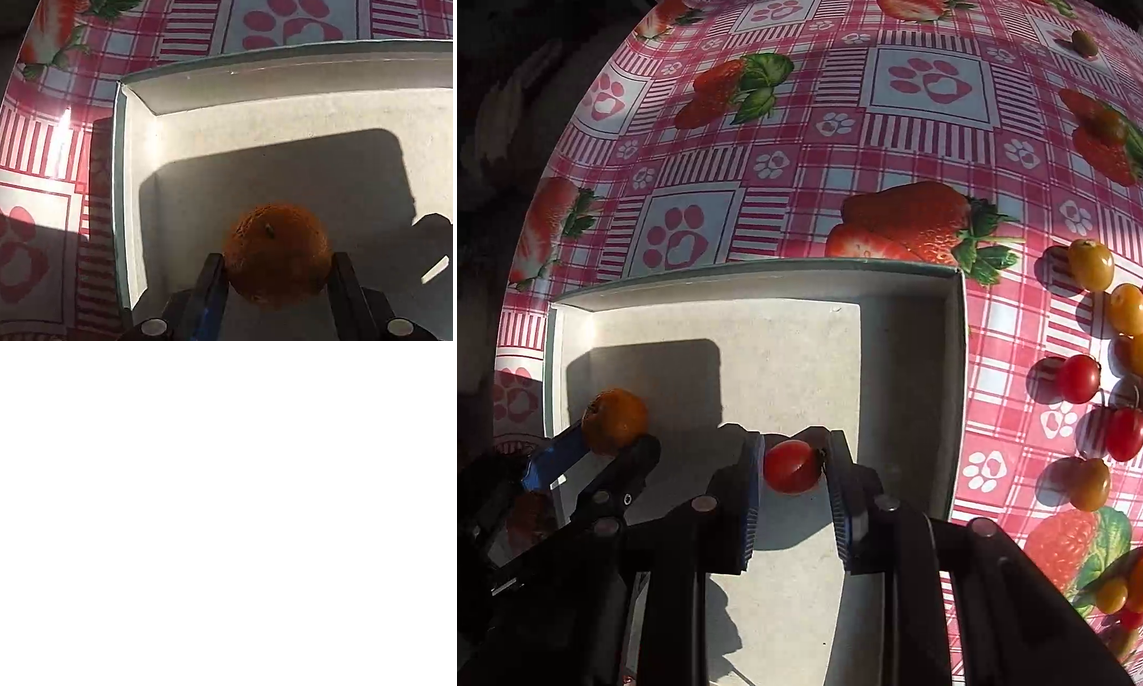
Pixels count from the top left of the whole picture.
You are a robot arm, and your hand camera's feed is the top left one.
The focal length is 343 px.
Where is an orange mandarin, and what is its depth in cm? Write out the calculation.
Pixel: (275, 256)
Endpoints: (226, 263), (329, 244)
Apparent span = sqrt((329 - 226)**2 + (263 - 244)**2) = 105 px
Physical span ~ 3.5 cm
Distance from the camera = focal length * physical span / apparent span = 343 * 3.5 / 105 = 11.4 cm
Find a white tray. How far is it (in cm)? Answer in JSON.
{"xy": [330, 67], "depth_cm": 12.6}
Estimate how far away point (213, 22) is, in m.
0.16
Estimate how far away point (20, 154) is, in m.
0.12
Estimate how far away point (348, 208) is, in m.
0.14
